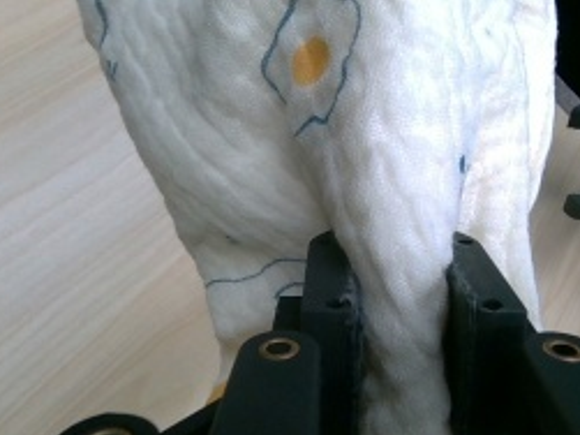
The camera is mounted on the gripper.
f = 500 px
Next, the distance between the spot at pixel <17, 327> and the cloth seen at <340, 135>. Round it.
approximately 22 centimeters
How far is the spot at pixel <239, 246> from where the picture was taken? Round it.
approximately 12 centimeters
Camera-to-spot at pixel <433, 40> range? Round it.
approximately 8 centimeters
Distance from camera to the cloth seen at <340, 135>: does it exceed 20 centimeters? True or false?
false
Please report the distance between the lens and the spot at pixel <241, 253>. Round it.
approximately 12 centimeters
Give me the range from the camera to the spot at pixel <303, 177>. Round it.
approximately 10 centimeters
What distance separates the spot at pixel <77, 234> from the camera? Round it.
approximately 28 centimeters
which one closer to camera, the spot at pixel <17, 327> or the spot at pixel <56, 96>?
the spot at pixel <17, 327>
